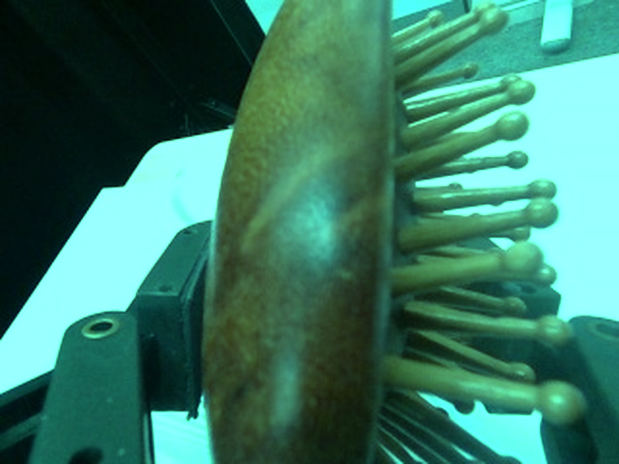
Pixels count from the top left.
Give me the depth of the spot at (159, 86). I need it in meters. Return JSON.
{"estimate_m": 1.39}
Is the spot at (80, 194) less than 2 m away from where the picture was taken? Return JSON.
{"estimate": true}
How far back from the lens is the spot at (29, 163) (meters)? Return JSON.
{"estimate_m": 1.07}
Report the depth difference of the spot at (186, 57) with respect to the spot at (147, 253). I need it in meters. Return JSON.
{"estimate_m": 0.98}
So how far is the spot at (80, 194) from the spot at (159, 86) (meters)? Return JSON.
{"estimate_m": 0.46}
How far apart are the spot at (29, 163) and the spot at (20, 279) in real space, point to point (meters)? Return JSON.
{"estimate_m": 0.31}
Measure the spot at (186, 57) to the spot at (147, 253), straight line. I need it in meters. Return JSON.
{"estimate_m": 1.18}
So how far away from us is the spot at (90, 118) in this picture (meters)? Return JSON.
{"estimate_m": 1.21}
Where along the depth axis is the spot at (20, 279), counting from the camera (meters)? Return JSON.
{"estimate_m": 1.08}
